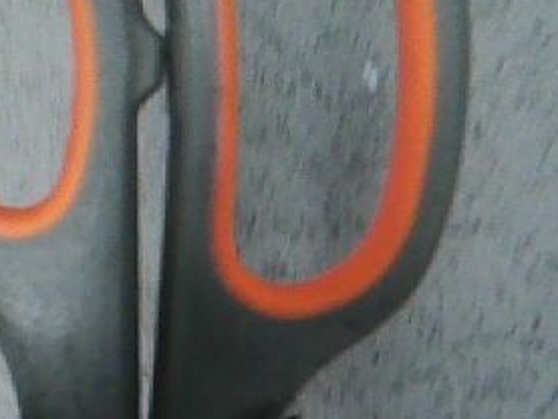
<question>What is the Euclidean distance between the surface at x=268, y=25 and the surface at x=55, y=238?
[A] 18 in [B] 34 in [C] 9 in</question>
<answer>C</answer>
<question>whats closer to the camera the surface at x=508, y=129 or the surface at x=355, y=305
[A] the surface at x=508, y=129 [B] the surface at x=355, y=305</question>
<answer>B</answer>
<question>Is the surface at x=299, y=170 less than 28 in from the camera?
[A] No [B] Yes</question>
<answer>B</answer>
<question>The surface at x=170, y=303 and the surface at x=508, y=129: distance?
[A] 14 in [B] 25 in [C] 45 in [D] 8 in</question>
<answer>D</answer>
